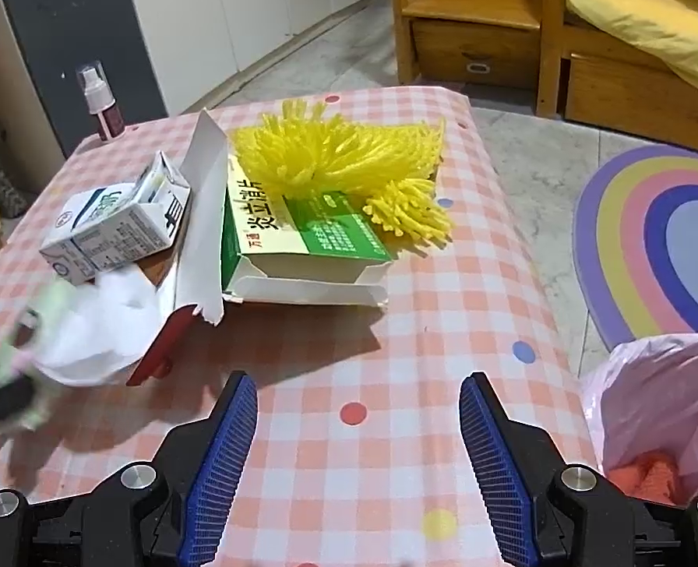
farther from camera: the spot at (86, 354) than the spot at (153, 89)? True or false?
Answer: False
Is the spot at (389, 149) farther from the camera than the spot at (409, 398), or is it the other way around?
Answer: It's the spot at (389, 149).
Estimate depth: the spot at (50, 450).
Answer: 223 mm, roughly.
